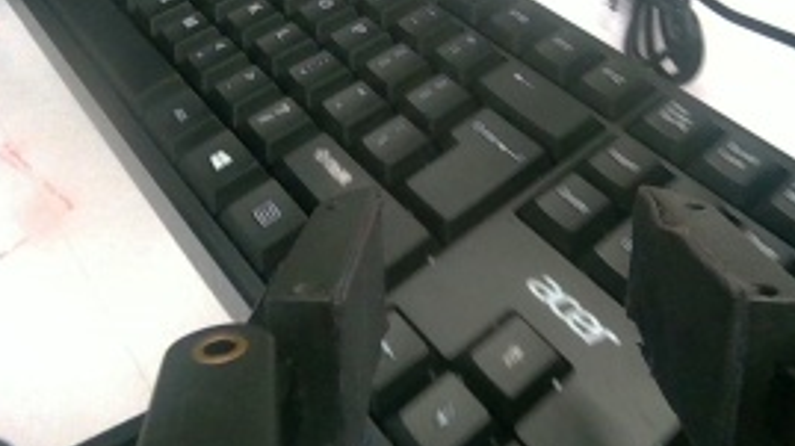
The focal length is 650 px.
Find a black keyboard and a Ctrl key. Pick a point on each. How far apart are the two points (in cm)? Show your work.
Black keyboard: at (311, 63), depth: about 19.1 cm
Ctrl key: at (261, 220), depth: about 15.8 cm
Offset in the image plane: about 4.6 cm
Depth offset = 19.1 - 15.8 = 3.3 cm
Distance = sqrt(offset in the image plane^2 + depth offset^2) = sqrt(4.6^2 + 3.3^2) = 5.7 cm
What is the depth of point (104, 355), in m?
0.157
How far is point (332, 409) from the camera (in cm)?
7.4
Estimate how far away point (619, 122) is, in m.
0.177
